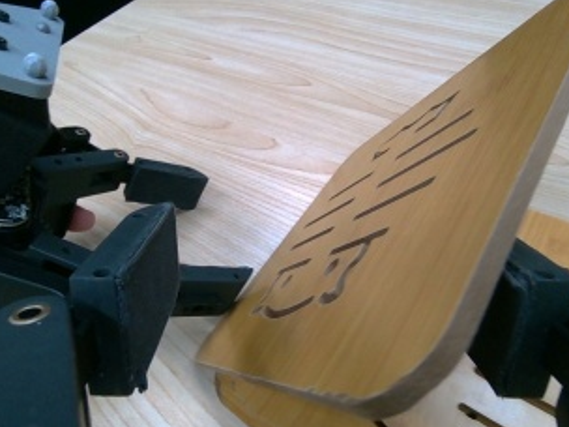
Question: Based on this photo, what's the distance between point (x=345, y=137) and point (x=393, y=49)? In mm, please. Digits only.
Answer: 100

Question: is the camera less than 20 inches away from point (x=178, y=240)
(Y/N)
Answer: Y

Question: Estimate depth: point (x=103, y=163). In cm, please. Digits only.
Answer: 18.6

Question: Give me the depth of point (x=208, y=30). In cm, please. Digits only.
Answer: 36.7

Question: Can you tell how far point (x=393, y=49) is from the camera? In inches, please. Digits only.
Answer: 11.9

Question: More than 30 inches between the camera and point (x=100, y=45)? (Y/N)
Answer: N

